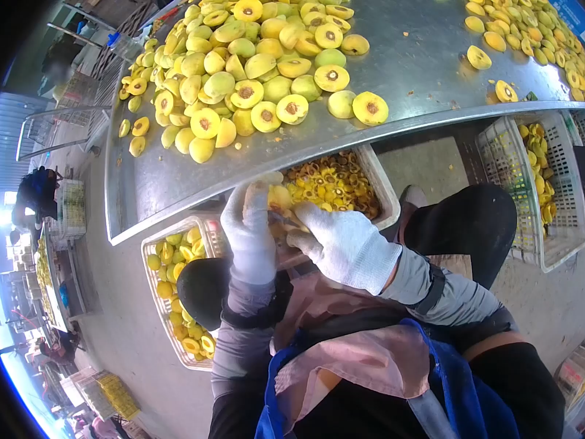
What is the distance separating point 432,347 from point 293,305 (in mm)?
303

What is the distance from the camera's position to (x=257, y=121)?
0.39 m

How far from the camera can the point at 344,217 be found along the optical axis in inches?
9.50

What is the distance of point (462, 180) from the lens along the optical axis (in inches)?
25.17

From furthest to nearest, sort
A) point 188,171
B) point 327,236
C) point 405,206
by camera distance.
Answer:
1. point 405,206
2. point 188,171
3. point 327,236

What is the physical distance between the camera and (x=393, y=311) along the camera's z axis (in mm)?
346

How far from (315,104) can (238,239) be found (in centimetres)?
31.3

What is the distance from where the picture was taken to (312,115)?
406mm

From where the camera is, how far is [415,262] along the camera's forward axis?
9.24 inches

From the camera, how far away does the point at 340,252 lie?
0.739 ft

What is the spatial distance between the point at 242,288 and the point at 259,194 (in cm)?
12.3

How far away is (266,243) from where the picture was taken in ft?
0.85

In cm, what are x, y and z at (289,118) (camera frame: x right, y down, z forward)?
(-0.9, -18.2, 37.9)

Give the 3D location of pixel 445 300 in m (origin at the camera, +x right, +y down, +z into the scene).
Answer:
(0.186, 0.101, 0.216)

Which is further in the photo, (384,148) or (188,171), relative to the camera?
(384,148)

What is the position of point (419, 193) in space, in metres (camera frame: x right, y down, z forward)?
(0.419, -0.089, 0.659)

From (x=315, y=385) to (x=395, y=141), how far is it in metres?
0.78

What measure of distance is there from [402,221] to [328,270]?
20.73 inches

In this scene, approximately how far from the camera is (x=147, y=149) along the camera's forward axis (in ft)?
1.73

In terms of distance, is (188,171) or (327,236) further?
(188,171)

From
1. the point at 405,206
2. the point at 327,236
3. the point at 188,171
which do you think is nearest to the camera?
the point at 327,236

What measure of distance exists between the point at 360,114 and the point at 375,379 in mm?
380
